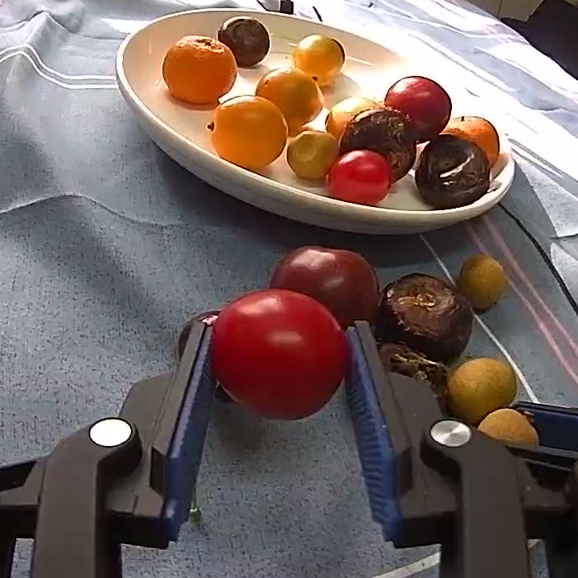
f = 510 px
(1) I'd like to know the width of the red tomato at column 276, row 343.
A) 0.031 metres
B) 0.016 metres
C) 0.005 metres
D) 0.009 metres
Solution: A)
